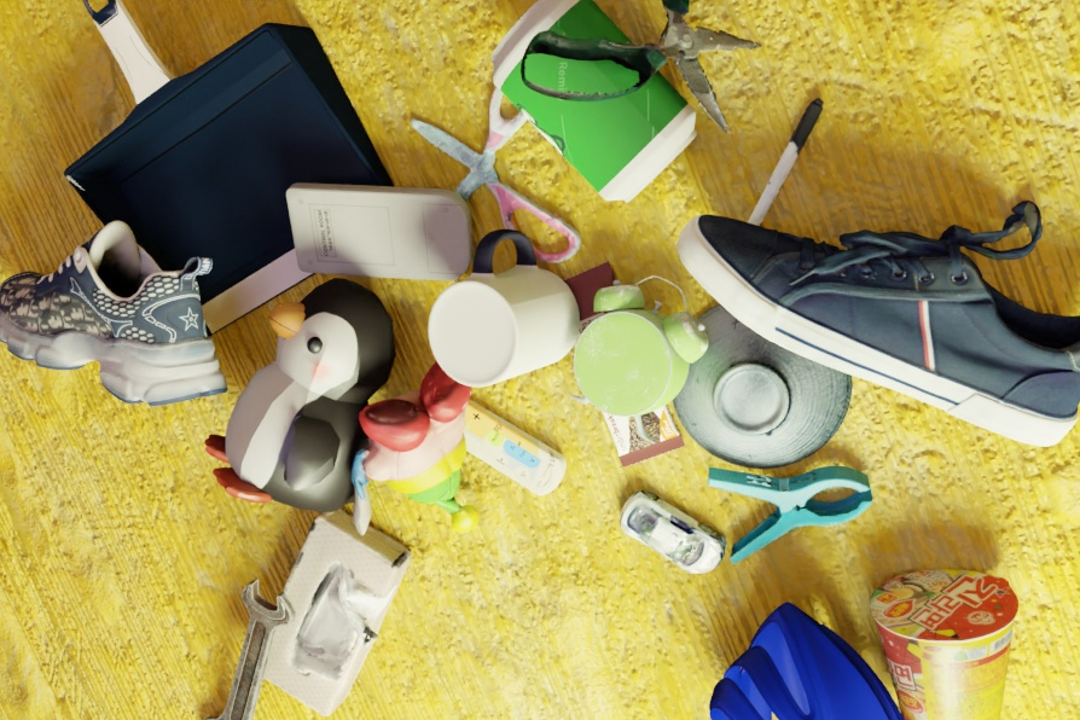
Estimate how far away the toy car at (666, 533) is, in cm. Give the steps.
Opposite edges: (623, 504), (720, 562)
Actual size ~ 9.1 cm
Apparent size = sqrt((720 - 623)**2 + (562 - 504)**2) = 113 px
Focal length ~ 1110 px
Distance from the camera = focal length * actual size / apparent size = 1110 * 9.1 / 113 = 89.4 cm
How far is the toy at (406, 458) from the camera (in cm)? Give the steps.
Opposite edges: (456, 381), (457, 531)
Actual size ~ 12.1 cm
Apparent size = sqrt((457 - 456)**2 + (531 - 381)**2) = 150 px
Distance from the camera = focal length * actual size / apparent size = 1110 * 12.1 / 150 = 89.5 cm
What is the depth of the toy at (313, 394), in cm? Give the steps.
Opposite edges: (338, 279), (267, 501)
Actual size ~ 19.3 cm
Apparent size = sqrt((338 - 267)**2 + (501 - 279)**2) = 233 px
Distance from the camera = focal length * actual size / apparent size = 1110 * 19.3 / 233 = 91.9 cm
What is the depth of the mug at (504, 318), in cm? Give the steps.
Opposite edges: (502, 230), (502, 382)
Actual size ~ 11.6 cm
Apparent size = 382 - 230 = 152 px
Distance from the camera = focal length * actual size / apparent size = 1110 * 11.6 / 152 = 84.7 cm
